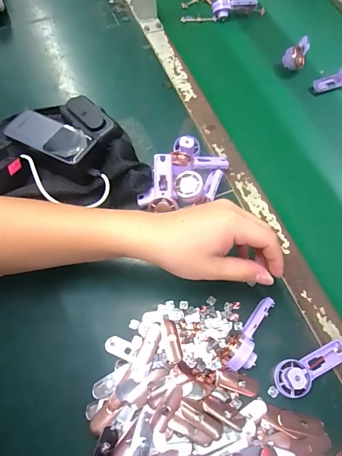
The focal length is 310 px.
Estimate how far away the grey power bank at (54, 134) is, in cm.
43.0
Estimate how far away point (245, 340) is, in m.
0.355
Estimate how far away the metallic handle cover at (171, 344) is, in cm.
37.5
